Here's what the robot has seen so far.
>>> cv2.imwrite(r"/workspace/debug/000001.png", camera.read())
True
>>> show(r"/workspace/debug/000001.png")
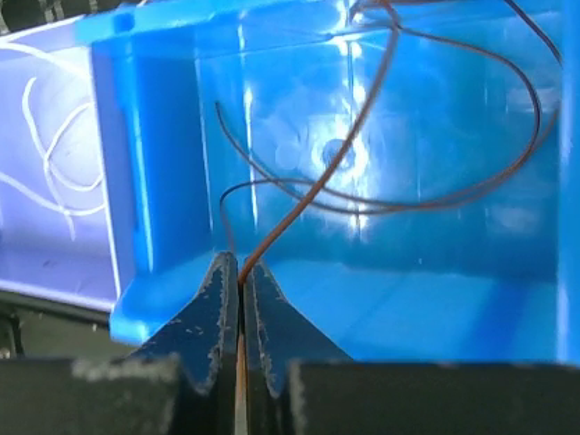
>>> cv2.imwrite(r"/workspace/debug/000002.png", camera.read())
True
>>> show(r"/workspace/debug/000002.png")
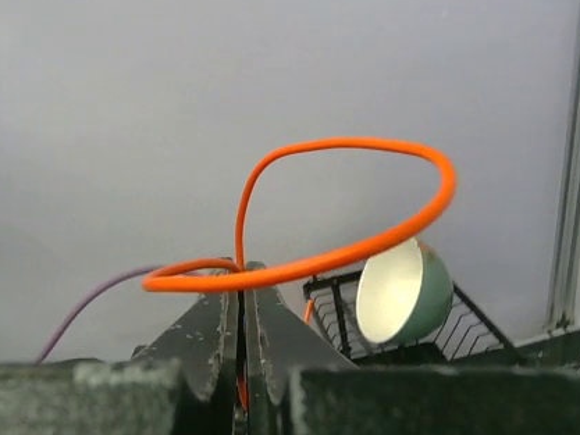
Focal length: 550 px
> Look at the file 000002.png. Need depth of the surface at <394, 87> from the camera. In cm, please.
I'd say 77.0 cm.
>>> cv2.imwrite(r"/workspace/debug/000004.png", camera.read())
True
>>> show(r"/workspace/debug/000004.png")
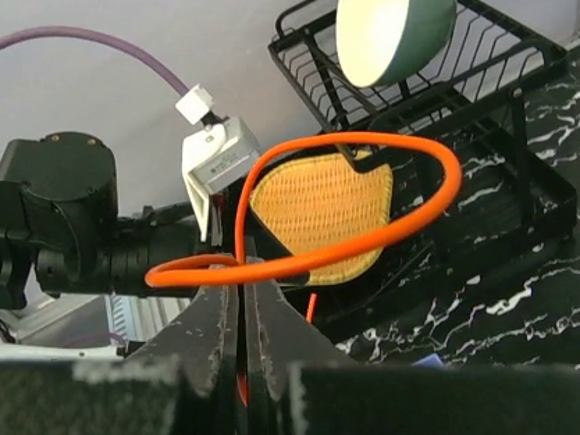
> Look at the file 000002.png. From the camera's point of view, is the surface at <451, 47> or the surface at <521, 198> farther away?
Probably the surface at <521, 198>.
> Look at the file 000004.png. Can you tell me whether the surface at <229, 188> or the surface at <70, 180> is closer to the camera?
The surface at <70, 180> is the nearer one.
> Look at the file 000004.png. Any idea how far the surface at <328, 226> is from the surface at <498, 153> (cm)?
Around 24.2 cm.
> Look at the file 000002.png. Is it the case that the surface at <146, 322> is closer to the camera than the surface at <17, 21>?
No
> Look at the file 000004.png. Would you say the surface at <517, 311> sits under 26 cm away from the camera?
No
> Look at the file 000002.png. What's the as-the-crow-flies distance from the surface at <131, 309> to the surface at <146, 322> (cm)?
Looks like 3.4 cm.
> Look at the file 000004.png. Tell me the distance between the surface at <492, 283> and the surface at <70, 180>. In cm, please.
approx 49.1 cm
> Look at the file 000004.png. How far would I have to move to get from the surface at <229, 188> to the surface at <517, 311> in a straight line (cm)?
Straight line: 38.5 cm.
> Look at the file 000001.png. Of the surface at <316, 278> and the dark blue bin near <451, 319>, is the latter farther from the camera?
No
